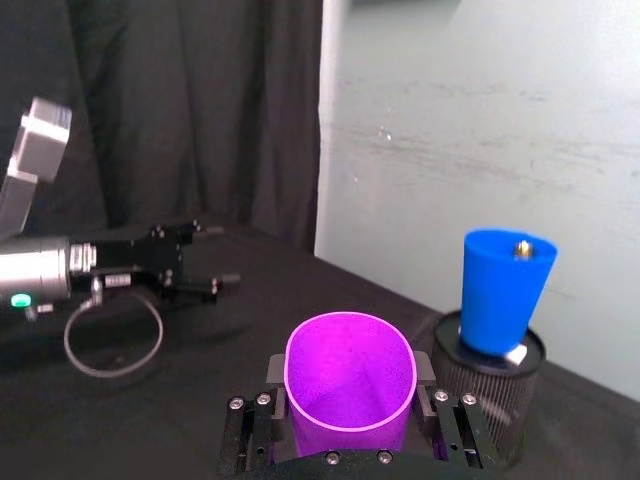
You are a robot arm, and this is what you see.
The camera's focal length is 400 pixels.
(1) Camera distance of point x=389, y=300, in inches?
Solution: 22.2 inches
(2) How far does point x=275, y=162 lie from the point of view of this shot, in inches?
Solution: 37.8 inches
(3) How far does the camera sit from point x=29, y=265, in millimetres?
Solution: 324 millimetres
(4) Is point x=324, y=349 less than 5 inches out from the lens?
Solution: nope
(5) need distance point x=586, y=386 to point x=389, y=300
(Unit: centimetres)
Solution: 24.7 centimetres
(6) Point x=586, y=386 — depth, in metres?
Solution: 0.408 metres
